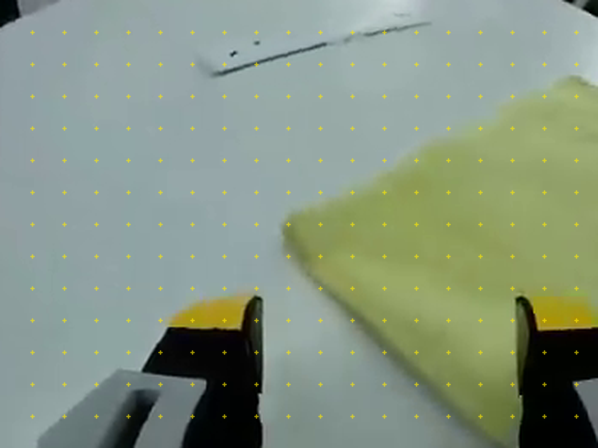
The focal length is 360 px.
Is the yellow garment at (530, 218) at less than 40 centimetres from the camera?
yes
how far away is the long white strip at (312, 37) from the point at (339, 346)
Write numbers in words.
thirty-two centimetres
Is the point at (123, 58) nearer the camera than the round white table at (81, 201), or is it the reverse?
the round white table at (81, 201)
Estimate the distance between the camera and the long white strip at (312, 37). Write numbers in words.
thirty-five centimetres
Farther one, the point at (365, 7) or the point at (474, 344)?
the point at (365, 7)
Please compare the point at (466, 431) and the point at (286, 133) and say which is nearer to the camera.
the point at (466, 431)
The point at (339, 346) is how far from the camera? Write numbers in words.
sixteen centimetres
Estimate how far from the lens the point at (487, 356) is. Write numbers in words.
fourteen centimetres
